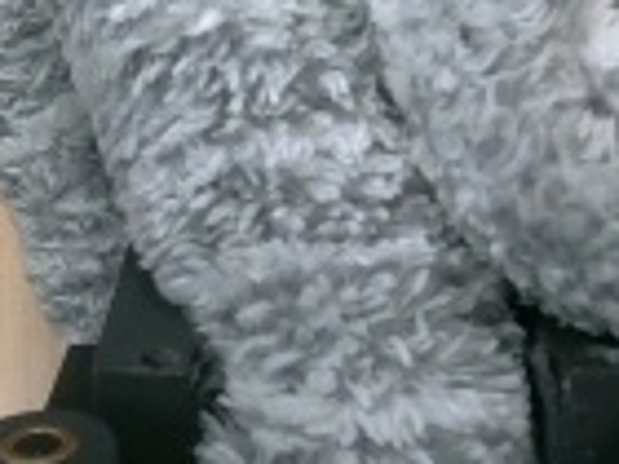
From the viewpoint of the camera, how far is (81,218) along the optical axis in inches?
4.12

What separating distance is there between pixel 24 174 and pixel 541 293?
0.182ft

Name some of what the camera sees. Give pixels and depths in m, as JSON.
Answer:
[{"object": "bunched grey fluffy cloth", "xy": [386, 134], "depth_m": 0.085}]

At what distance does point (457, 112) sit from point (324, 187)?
0.013 meters

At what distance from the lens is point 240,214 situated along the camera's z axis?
83 millimetres

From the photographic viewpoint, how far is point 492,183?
0.080m

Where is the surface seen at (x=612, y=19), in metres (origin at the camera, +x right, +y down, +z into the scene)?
(0.025, -0.018, 0.082)

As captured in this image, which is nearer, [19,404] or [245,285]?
[245,285]

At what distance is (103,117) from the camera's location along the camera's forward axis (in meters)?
0.087

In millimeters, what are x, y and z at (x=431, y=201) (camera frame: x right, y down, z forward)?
(10, -3, 84)

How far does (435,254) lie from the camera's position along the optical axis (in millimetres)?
83

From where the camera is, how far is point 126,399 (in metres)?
0.078

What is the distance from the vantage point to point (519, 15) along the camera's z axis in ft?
0.262

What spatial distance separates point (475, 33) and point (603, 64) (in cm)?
1.1

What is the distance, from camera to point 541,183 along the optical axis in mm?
78

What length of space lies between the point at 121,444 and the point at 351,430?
0.063 feet

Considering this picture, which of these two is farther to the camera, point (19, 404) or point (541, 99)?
point (19, 404)

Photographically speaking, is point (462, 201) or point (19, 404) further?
point (19, 404)
